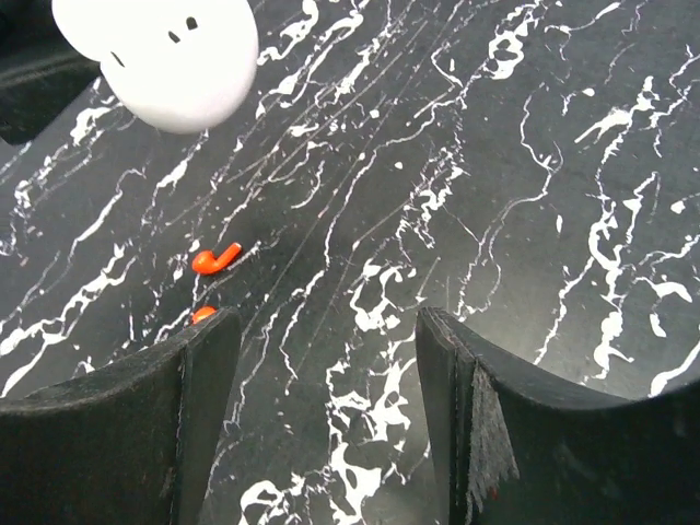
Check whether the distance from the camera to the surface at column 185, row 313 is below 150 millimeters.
no
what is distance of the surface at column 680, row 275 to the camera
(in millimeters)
That's 213 millimeters.
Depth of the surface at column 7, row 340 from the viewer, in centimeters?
Estimated at 29.9 centimeters.
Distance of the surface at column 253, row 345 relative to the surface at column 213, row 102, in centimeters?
Roughly 15.4 centimeters.
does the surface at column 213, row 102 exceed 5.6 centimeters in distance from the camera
yes
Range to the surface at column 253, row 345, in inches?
That's 10.0 inches.
